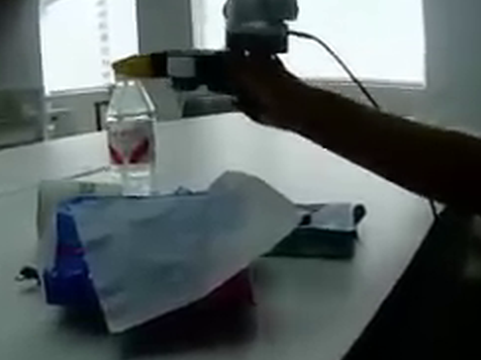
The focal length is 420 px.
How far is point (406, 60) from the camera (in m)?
2.172
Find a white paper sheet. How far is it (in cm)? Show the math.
Location: (157, 250)
Edges: (89, 270), (295, 208)
Size in the image = sqrt((295 - 89)**2 + (270 - 208)**2) = 215 px
True size ~ 13.6 cm
Depth = focal length * true size / size in the image = 420 * 13.6 / 215 = 26.6 cm
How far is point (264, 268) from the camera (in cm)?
34.2
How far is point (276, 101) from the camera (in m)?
0.412
